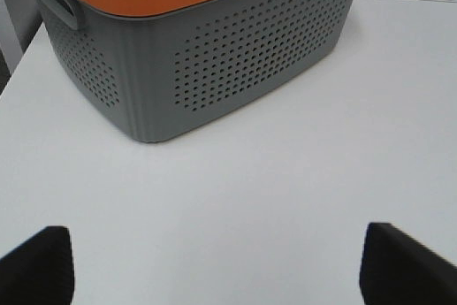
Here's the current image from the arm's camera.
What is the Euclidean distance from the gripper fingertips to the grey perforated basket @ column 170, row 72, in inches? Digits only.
11.6
